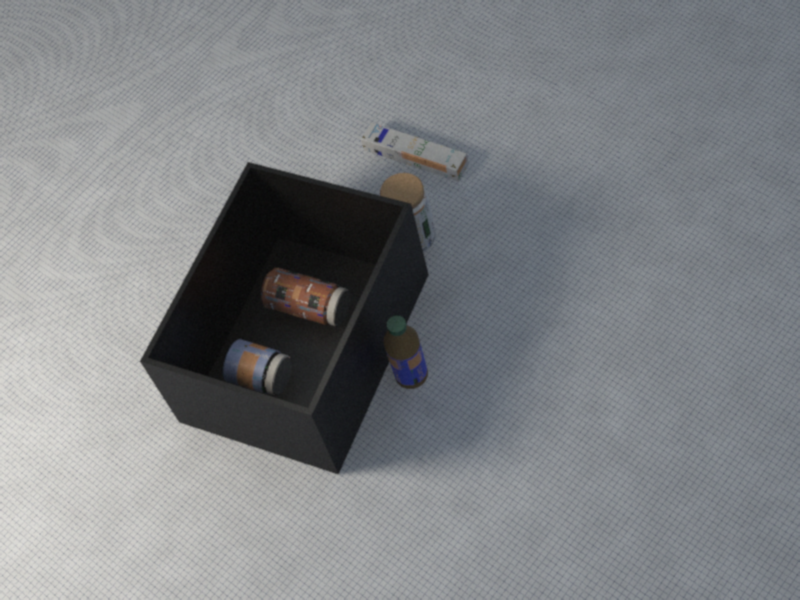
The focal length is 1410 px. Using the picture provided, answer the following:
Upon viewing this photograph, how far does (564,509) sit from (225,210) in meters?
0.73

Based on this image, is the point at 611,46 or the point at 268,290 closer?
the point at 268,290

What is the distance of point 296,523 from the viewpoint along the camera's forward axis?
2.26 metres

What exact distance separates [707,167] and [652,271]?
236 mm

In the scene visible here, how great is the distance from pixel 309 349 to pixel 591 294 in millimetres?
491

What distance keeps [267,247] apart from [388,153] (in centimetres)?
28.9

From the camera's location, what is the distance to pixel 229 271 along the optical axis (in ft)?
7.84

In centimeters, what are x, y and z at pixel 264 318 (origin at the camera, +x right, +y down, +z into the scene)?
(-23.7, 3.2, 246.2)

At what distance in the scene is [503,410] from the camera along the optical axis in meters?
2.31

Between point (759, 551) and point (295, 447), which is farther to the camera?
point (295, 447)

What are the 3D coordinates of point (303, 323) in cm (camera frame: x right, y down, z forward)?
(-16.8, 4.1, 244.4)

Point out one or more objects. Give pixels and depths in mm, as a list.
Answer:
- jar [305,297]: 2390 mm

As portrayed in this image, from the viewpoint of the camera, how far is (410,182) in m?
2.39

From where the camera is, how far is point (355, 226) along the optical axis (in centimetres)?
239.4

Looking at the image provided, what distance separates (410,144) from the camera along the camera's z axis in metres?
2.57

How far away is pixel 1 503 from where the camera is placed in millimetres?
2355

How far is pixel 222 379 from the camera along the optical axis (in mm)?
2411

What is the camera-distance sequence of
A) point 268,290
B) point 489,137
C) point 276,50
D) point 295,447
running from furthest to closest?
1. point 276,50
2. point 489,137
3. point 268,290
4. point 295,447
